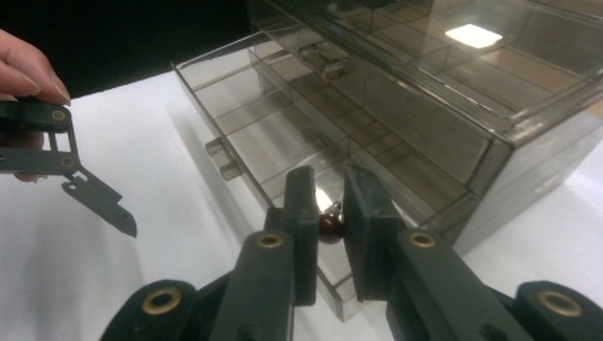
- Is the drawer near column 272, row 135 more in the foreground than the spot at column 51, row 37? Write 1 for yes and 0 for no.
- 1
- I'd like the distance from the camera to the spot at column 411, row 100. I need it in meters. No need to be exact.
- 0.14 m
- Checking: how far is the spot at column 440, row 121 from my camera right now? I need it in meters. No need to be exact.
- 0.13 m
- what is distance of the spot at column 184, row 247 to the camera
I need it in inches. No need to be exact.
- 8 in
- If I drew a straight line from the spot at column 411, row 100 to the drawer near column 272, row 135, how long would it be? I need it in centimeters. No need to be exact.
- 15 cm
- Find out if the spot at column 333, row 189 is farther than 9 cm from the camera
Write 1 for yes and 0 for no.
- 1
